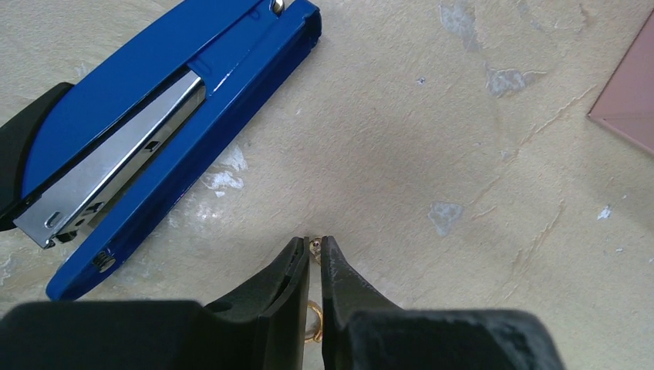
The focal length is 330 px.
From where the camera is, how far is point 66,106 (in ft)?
0.389

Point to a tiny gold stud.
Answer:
[315,246]

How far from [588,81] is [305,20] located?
0.139 metres

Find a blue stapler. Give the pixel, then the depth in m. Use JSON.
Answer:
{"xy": [169, 116], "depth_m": 0.125}

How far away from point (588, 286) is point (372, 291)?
0.158 metres

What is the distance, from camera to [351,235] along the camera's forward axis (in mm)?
162

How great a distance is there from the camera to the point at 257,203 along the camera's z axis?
0.156 metres

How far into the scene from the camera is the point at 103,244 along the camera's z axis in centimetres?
11.8

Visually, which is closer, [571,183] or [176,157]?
[176,157]

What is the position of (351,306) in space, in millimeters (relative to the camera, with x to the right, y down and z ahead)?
(4, 26, 73)

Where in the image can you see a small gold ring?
(312, 320)

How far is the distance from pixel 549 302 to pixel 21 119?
0.250 m

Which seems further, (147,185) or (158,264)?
(158,264)

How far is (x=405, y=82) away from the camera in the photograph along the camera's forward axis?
15.2cm

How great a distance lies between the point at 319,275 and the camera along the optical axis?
0.164 meters

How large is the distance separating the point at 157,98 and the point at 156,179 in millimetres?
31

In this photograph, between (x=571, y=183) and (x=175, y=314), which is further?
(x=571, y=183)

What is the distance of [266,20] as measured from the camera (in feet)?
0.386

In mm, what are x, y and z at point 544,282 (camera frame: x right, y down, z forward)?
(112, 50, 173)

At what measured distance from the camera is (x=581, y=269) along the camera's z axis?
0.173m
